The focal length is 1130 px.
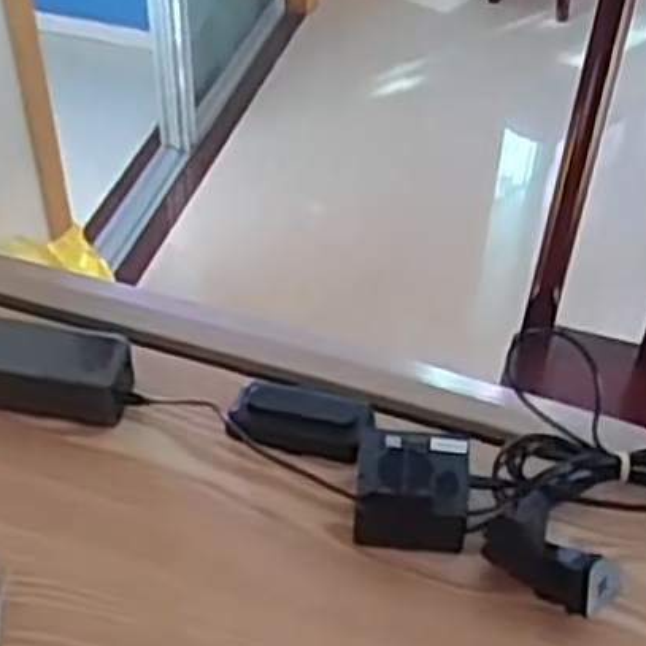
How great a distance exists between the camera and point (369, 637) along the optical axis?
0.729 m

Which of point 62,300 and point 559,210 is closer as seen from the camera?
point 62,300

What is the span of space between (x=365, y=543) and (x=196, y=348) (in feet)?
0.765

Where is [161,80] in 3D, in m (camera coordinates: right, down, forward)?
(-0.342, -0.512, 2.393)

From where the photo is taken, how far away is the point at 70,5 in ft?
8.374

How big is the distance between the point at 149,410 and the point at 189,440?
0.039m

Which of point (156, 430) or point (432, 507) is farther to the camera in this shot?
point (156, 430)

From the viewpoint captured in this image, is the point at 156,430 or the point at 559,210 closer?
the point at 156,430

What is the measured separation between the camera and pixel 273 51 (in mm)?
2800

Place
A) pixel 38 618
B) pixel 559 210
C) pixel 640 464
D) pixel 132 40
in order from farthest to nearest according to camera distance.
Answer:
pixel 132 40
pixel 559 210
pixel 640 464
pixel 38 618

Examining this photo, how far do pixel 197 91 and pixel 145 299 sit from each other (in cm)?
161.6

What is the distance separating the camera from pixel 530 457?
811 millimetres

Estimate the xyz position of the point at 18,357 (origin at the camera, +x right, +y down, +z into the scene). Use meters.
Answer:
(-0.223, 0.026, 0.825)

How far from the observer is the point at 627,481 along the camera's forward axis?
805 mm

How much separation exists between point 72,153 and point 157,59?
0.407 meters

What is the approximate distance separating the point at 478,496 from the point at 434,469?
0.169ft

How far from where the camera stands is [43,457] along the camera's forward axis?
2.717ft

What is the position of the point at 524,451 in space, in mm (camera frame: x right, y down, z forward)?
(145, 93, 810)

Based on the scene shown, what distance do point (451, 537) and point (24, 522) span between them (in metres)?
0.297

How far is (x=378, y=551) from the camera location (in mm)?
778

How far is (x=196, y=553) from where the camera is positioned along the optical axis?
0.769 m

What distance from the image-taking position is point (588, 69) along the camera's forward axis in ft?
4.244

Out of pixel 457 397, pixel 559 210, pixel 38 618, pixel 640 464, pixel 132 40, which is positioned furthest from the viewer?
pixel 132 40
